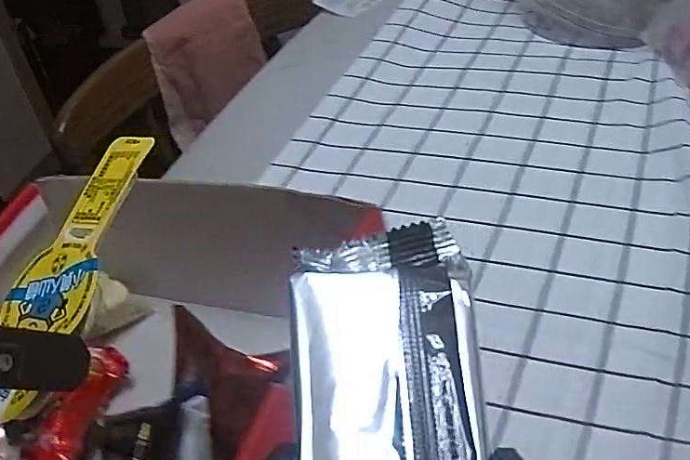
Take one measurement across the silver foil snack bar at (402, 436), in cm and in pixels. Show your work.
Physical size ≈ 3.7 cm
Edges: (299, 440), (486, 434)
Apparent size = sqrt((486 - 299)^2 + (440 - 434)^2) = 187 px
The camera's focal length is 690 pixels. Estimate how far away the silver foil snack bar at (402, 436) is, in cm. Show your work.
Depth = focal length * physical size / apparent size = 690 * 3.7 / 187 = 13.7 cm
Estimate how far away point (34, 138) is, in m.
2.07
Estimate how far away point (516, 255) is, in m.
0.47
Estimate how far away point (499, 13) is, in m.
0.76
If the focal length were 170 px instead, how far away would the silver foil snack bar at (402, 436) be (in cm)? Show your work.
Depth = focal length * physical size / apparent size = 170 * 3.7 / 187 = 3.4 cm
